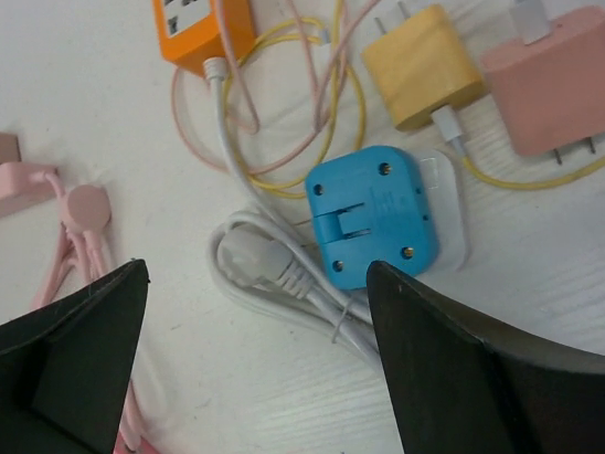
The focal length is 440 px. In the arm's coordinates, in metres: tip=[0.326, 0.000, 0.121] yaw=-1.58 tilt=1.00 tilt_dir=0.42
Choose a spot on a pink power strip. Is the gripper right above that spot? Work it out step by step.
Pink power strip: pixel (4, 190)
Where the gripper would land: (341, 254)
Gap right in the picture ≈ -0.283 m
Gap up in the picture ≈ 0.040 m
Picture right, in the arm's axes = (cos(yaw), sin(yaw)) = (cos(-1.58), sin(-1.58)) = (-0.009, -1.000)
Picture up, in the arm's axes = (-sin(yaw), cos(yaw)) = (1.000, -0.009)
Move = gap right × picture right + gap up × picture up = -0.283 × (-0.009, -1.000) + 0.040 × (1.000, -0.009) = (0.043, 0.283) m
Target = tip + move = (0.326, 0.000) + (0.043, 0.283) = (0.369, 0.283) m
Length of the move = √(0.043² + 0.283²) = 0.286 m
Lined up (within 0.02 m)? 0.286 ≥ 0.02, so no
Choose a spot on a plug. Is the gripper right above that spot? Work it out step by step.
Plug: pixel (422, 69)
Where the gripper would land: (341, 254)
Gap right in the picture ≈ 0.037 m
Gap up in the picture ≈ 0.085 m
Picture right, in the arm's axes = (cos(yaw), sin(yaw)) = (cos(-1.58), sin(-1.58)) = (-0.009, -1.000)
Picture up, in the arm's axes = (-sin(yaw), cos(yaw)) = (1.000, -0.009)
Move = gap right × picture right + gap up × picture up = 0.037 × (-0.009, -1.000) + 0.085 × (1.000, -0.009) = (0.085, -0.038) m
Target = tip + move = (0.326, 0.000) + (0.085, -0.038) = (0.411, -0.038) m
Length of the move = √(0.085² + (-0.038)²) = 0.093 m
Lined up (within 0.02 m)? 0.093 ≥ 0.02, so no
